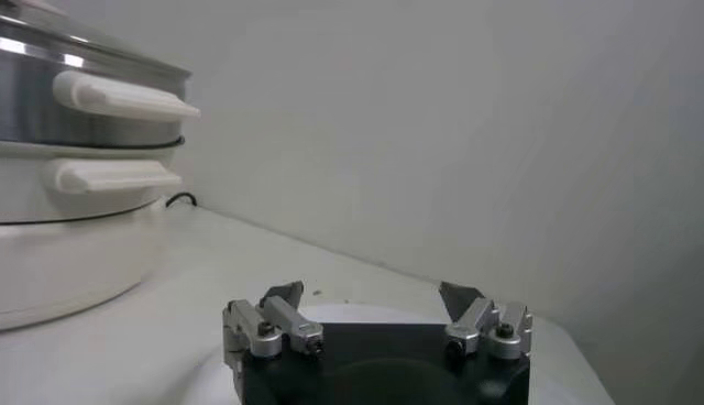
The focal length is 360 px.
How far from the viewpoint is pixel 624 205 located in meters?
0.472

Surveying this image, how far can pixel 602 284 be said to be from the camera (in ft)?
1.633

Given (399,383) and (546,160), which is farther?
(546,160)

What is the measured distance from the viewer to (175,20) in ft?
1.984

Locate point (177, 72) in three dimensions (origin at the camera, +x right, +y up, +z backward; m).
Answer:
(-0.165, 0.121, -0.330)

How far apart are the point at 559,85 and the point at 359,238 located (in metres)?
0.352

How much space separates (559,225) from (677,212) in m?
0.137

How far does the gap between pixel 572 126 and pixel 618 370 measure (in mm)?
357

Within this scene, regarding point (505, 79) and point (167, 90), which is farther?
point (505, 79)

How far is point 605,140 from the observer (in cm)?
46.3

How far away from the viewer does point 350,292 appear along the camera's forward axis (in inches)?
18.52

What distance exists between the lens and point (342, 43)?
536 mm

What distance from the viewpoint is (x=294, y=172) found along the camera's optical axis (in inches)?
23.18

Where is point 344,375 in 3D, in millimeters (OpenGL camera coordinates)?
(-4, -62, -130)

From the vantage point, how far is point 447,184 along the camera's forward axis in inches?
20.75

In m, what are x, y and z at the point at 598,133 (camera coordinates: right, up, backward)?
(0.315, 0.091, -0.464)

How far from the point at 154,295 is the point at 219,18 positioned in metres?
0.454

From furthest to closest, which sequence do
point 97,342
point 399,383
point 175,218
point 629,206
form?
1. point 175,218
2. point 629,206
3. point 97,342
4. point 399,383

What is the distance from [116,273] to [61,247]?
60mm

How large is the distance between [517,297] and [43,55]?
1.908 feet

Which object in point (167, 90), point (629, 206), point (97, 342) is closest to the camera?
point (97, 342)

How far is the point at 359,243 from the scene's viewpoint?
581 mm
